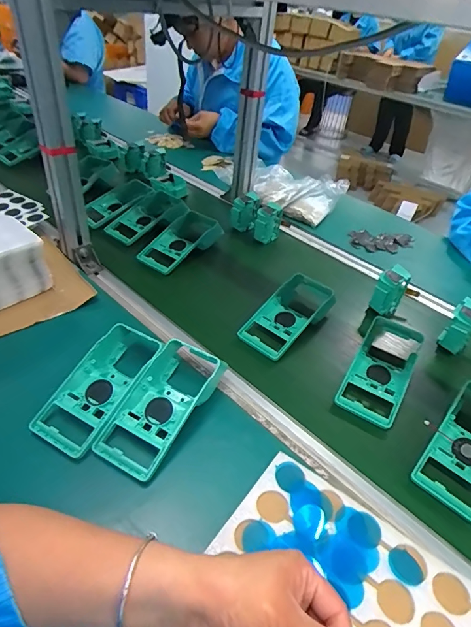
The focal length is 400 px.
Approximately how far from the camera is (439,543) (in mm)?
428

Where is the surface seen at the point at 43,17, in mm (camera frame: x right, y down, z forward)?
(-280, -433, 580)

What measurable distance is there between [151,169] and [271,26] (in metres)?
0.510

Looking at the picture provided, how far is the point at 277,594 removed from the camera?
257mm

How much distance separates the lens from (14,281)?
0.632m

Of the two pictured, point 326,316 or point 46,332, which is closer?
point 46,332

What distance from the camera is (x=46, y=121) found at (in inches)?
26.33

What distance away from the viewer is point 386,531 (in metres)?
0.421

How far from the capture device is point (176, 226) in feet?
2.847

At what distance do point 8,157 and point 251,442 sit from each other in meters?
1.152

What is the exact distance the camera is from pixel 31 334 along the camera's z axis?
61.8 cm

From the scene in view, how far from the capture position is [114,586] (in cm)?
27.1

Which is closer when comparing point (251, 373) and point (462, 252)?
point (251, 373)

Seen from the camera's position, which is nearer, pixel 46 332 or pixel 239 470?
pixel 239 470

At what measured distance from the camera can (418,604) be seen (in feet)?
1.219

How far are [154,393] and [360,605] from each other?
31.7 cm

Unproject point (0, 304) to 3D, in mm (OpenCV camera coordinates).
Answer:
(-374, -15, 632)

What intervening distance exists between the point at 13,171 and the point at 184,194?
0.573 metres

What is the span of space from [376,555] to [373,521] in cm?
3.5

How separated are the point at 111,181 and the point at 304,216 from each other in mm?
598

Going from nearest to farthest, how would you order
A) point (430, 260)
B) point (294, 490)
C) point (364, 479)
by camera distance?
point (294, 490), point (364, 479), point (430, 260)

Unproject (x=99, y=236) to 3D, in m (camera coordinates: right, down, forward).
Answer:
(-0.300, -0.170, 0.880)

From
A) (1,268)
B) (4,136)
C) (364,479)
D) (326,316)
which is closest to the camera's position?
(364,479)
